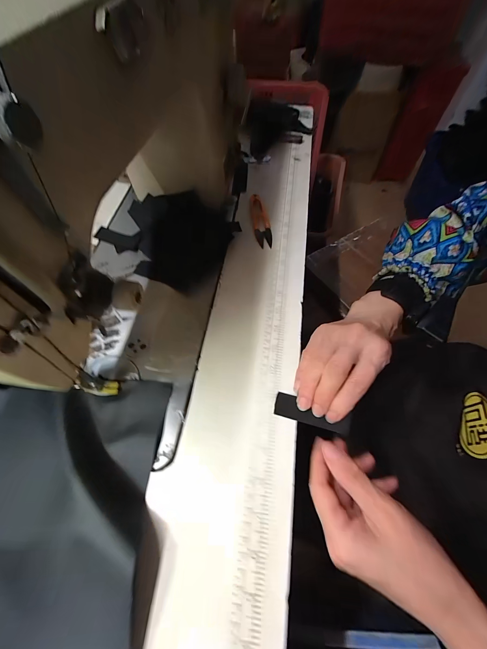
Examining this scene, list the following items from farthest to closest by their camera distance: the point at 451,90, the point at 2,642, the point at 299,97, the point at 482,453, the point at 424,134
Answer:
the point at 424,134
the point at 451,90
the point at 299,97
the point at 482,453
the point at 2,642

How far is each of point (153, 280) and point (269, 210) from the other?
0.202 m

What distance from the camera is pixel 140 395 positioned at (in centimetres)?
26.5

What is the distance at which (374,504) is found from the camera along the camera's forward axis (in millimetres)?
190

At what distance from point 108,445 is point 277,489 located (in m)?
0.161

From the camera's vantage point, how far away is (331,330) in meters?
0.260

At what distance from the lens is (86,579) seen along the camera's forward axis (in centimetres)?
18.3

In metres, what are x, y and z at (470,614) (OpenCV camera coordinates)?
(0.137, 0.176, 0.157)

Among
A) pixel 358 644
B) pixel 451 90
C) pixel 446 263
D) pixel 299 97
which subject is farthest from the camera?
pixel 451 90

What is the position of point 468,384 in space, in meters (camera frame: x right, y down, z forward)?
(0.294, 0.079, 0.338)

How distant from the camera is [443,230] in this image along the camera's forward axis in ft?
0.991

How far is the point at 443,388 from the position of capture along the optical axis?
0.352 m

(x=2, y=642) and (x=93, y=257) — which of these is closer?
(x=2, y=642)

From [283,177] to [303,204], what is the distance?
7.7 centimetres

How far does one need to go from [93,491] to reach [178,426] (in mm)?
81

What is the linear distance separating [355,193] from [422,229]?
140.5 cm

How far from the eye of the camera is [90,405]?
0.840 feet

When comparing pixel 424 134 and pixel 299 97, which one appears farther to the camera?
pixel 424 134

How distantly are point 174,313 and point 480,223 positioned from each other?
365mm

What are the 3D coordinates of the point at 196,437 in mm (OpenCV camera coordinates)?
(-45, 109, 249)

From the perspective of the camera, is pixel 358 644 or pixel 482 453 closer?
pixel 482 453

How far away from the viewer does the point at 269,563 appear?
206 millimetres

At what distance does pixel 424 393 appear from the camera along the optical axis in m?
0.363
